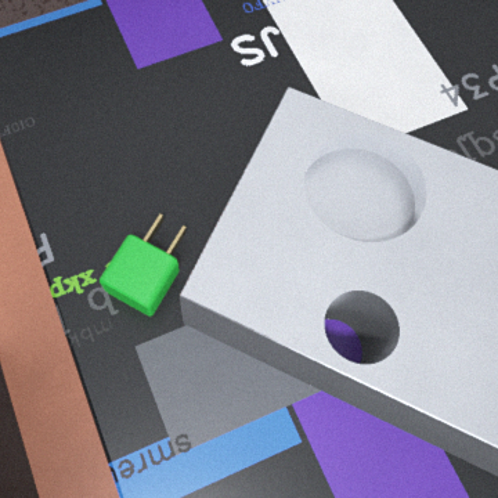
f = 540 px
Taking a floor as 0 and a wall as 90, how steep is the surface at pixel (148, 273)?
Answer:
Roughly 0°.
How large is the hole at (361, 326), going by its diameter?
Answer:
Roughly 1 inch.
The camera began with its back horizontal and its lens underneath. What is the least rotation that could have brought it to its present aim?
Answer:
Roughly 21°.
